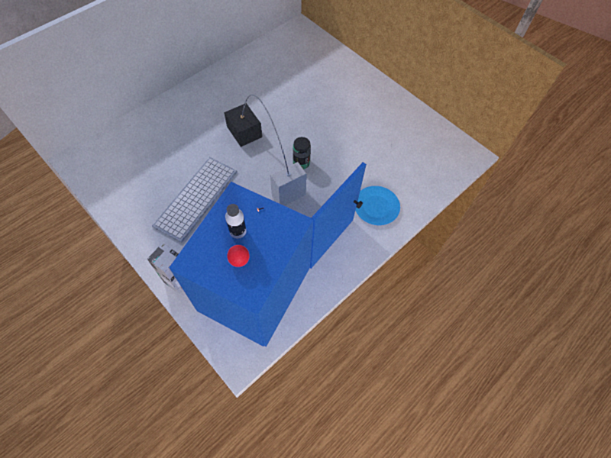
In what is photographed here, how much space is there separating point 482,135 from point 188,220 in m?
1.204

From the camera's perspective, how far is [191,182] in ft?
5.478

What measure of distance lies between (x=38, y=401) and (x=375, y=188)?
195.2 centimetres

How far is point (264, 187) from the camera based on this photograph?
5.530 feet

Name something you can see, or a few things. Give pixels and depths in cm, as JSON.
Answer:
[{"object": "box", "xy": [163, 265], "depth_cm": 131.3}, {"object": "ball", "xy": [237, 256], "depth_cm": 110.6}, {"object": "bottle", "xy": [235, 221], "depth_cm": 111.5}, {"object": "jar", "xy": [302, 152], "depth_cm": 163.3}]

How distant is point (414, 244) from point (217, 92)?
144.1 cm

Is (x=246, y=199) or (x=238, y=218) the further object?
(x=246, y=199)

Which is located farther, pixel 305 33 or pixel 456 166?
pixel 305 33

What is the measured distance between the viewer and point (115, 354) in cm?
229.8

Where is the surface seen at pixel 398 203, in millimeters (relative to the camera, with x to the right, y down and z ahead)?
(348, -96, 1648)

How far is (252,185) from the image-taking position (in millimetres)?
1688

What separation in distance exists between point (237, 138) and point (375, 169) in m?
0.558

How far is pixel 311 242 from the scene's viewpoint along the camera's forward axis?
1351mm

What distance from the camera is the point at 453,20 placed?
1.558 metres

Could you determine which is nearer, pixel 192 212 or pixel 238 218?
pixel 238 218

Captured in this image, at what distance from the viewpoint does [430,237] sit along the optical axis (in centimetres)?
251.9

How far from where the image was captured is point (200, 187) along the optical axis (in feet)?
5.443

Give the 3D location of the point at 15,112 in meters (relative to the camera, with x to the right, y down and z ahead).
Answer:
(-0.996, -0.400, 1.511)
